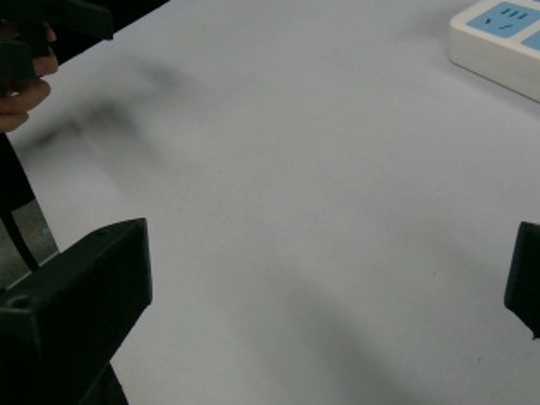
Input: Let me know the depth of pixel column 523, row 162. (in meters) Tell me briefly.
Output: 0.195 m from the camera.
Input: Depth comparison between pixel column 88, row 361 and pixel column 441, row 74: which is farther? Tell me briefly.
Output: Pixel column 441, row 74 is deeper.
Input: What's nearer the camera in this picture, pixel column 138, row 55 or pixel column 472, row 314? Tell me briefly.
Output: Pixel column 472, row 314 sits closer.
Input: From where this photo was taken, how far away is pixel column 323, row 313 in meters? Tell me briefly.
Output: It's about 0.182 m away.
Input: how far away is pixel column 516, row 206 from the camera in this shot
(in meters) Tell me briefly.
Output: I'd estimate 0.181 m.
Input: how far apart pixel column 516, row 206 and pixel column 441, row 74
(in meters) Tell me briefly.
Output: That's roughly 0.122 m.
